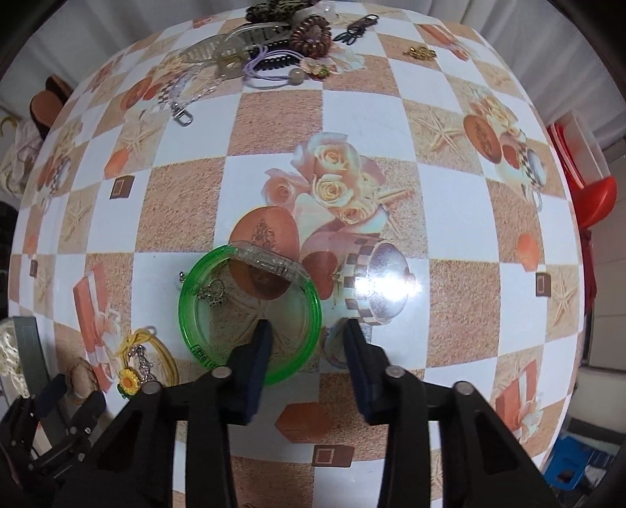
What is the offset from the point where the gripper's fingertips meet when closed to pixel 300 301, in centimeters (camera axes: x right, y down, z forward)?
(-0.4, -1.8, 0.1)

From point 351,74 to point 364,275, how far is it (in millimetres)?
169

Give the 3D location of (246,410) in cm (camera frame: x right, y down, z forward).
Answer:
(-1.9, 4.6, 6.5)

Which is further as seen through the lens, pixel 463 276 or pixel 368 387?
pixel 463 276

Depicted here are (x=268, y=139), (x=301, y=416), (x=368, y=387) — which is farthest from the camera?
(x=268, y=139)

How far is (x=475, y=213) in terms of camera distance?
0.134 meters

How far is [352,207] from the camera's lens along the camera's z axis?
0.448ft

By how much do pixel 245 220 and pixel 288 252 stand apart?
0.106 ft

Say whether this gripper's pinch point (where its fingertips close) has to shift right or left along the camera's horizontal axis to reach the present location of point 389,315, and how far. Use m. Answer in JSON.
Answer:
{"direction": "right", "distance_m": 0.045}

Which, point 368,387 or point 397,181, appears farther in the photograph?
point 397,181

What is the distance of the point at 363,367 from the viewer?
0.265 ft

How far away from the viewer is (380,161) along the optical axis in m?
0.140

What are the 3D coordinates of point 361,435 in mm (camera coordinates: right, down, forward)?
(34, 104, 118)

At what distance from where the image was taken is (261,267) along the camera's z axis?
0.402ft

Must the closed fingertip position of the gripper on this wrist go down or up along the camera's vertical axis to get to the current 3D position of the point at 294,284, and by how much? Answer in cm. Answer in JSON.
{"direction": "up", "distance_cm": 2.7}

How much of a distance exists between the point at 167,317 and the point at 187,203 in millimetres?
75

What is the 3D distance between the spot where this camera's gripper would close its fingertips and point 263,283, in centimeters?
3.7

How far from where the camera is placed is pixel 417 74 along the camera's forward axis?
0.154 metres

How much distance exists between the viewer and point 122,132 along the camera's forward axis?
153 mm

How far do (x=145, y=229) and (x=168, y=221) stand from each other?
21 mm

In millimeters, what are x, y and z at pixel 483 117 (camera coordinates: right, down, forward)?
(166, -139, 146)

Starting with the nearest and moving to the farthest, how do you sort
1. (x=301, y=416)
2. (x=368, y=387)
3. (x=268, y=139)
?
(x=368, y=387) → (x=301, y=416) → (x=268, y=139)

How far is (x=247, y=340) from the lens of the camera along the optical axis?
12.8 cm

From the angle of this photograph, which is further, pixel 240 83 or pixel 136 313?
pixel 240 83

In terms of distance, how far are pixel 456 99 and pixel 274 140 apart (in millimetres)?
174

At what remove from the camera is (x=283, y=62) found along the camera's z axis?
0.495 ft

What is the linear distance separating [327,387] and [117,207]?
0.197 meters
